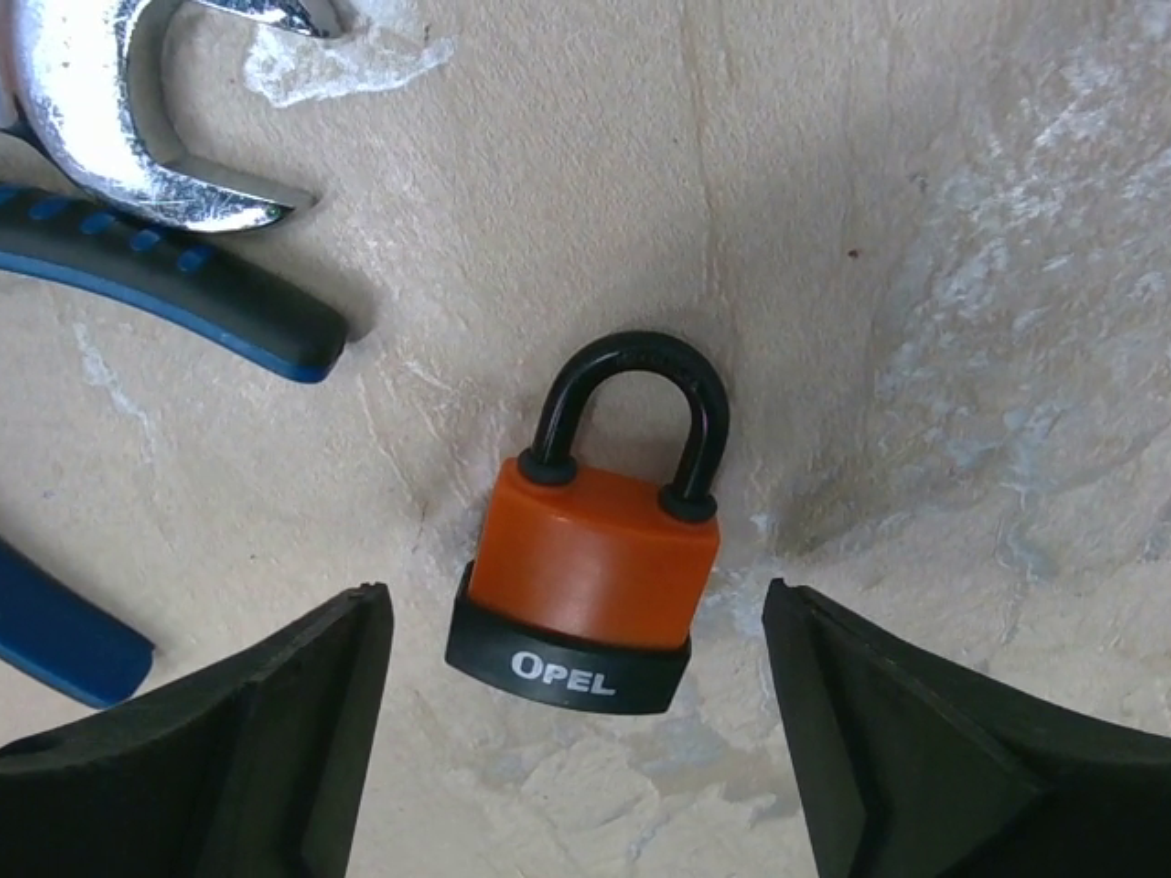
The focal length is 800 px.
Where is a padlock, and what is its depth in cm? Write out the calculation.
Location: (601, 540)
Endpoints: (553, 703), (650, 331)
Span in the image = √((650 - 553)² + (703 - 331)²) = 384 px
Real span ≈ 7.1 cm
Depth = focal length · real span / span in the image = 800 · 7.1 / 384 = 14.8 cm
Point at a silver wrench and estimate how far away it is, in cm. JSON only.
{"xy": [35, 68], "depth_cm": 11.5}
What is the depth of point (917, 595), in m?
0.163
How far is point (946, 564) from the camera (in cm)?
15.9
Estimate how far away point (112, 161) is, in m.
0.120
